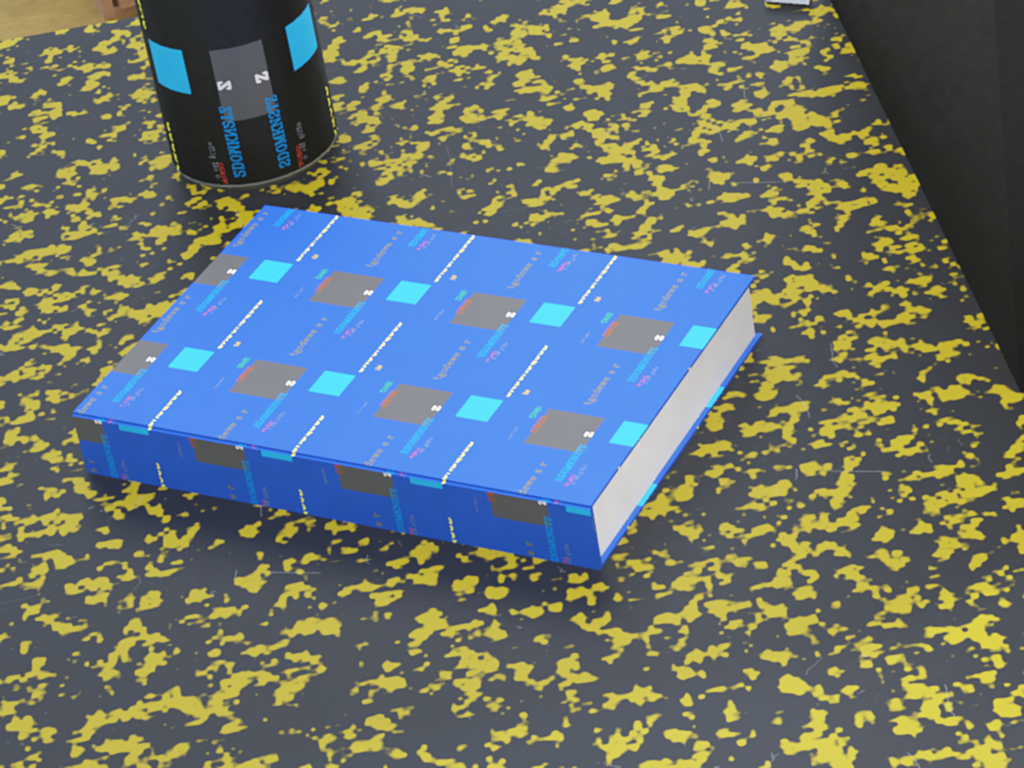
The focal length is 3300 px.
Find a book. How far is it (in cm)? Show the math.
Location: (425, 382)
Endpoints: (136, 344), (699, 426)
Span in pixels = sqrt((699 - 136)^2 + (426 - 344)^2) = 569 px
Physical span ≈ 20.1 cm
Distance = focal length * physical span / span in pixels = 3300 * 20.1 / 569 = 116.6 cm
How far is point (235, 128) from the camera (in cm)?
125.4
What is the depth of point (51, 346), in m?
1.203
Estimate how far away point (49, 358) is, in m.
1.197
